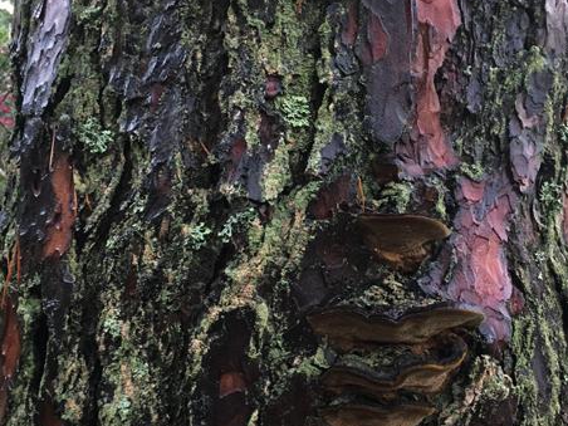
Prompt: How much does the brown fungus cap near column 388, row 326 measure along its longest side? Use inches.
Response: ~5.9 in.

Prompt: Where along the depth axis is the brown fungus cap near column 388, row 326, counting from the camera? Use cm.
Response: ~84.7 cm.

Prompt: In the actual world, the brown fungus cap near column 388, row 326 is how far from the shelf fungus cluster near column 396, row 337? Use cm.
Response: ~1.6 cm.

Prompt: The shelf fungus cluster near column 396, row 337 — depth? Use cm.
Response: ~85.8 cm.

